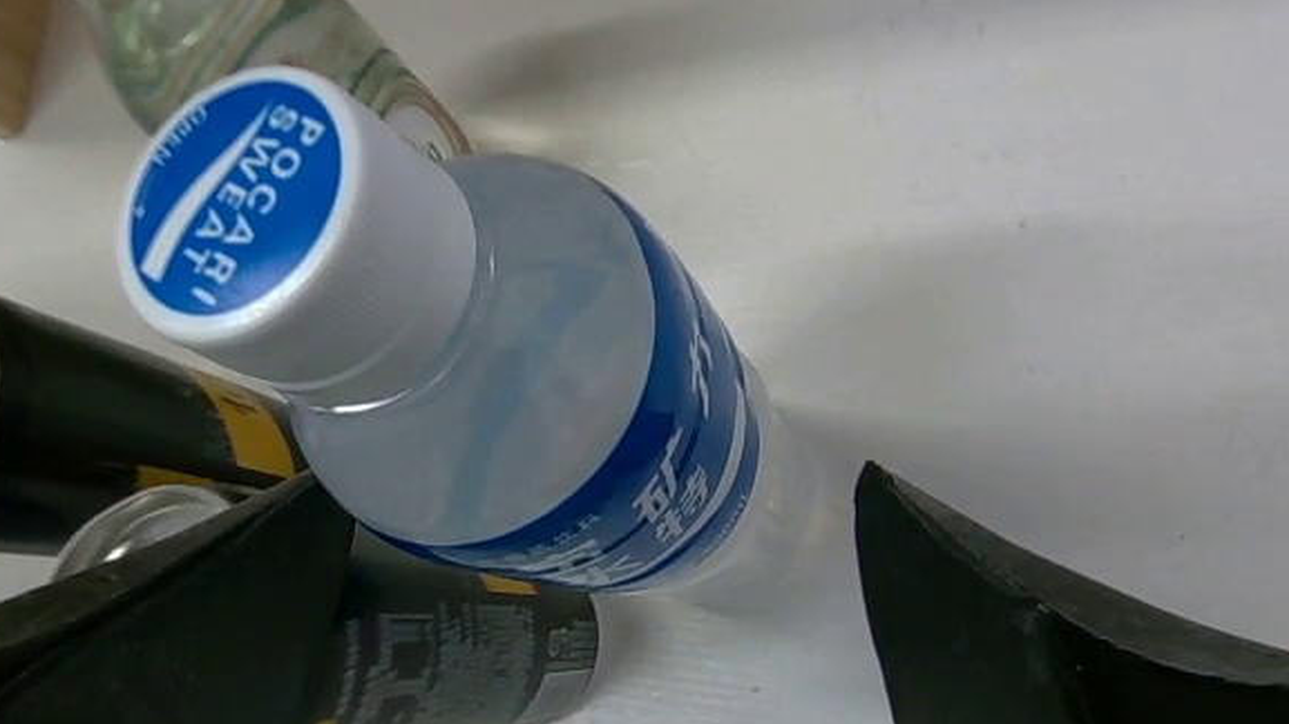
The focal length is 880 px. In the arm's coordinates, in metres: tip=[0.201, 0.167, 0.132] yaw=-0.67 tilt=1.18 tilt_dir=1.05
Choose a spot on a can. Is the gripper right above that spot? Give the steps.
Can: at (39, 421)
Going straight down, the gripper lands at: (599, 493)
Offset right in the image ≈ -0.122 m
Offset up in the image ≈ 0.019 m
Image right, in the arm's axes = (cos(yaw), sin(yaw)) = (cos(-0.67), sin(-0.67)) = (0.784, -0.621)
Image up, in the arm's axes = (-sin(yaw), cos(yaw)) = (0.621, 0.784)
Move = offset right × image right + offset up × image up = -0.122 × (0.784, -0.621) + 0.019 × (0.621, 0.784) = (-0.084, 0.091) m
New position = tip + move = (0.201, 0.167) + (-0.084, 0.091) = (0.117, 0.258) m
Distance to move = √((-0.084)² + 0.091²) = 0.124 m
Lined up (within 0.02 m)? 0.124 ≥ 0.02, so no
